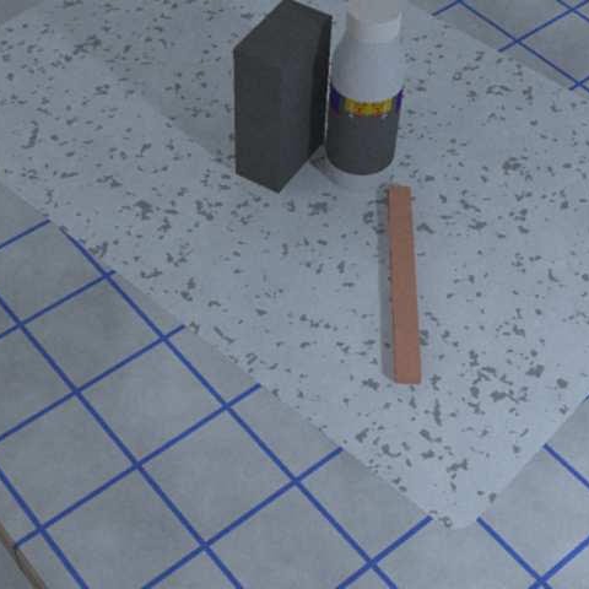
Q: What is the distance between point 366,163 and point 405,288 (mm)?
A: about 86 mm
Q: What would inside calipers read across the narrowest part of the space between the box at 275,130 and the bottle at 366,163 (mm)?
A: about 8 mm
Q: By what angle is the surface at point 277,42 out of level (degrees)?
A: about 0 deg
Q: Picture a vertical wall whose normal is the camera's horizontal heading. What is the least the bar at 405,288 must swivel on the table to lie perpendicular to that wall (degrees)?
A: about 1 deg
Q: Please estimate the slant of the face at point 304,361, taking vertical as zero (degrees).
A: about 90 deg
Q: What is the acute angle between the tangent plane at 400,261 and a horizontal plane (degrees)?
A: about 0 deg
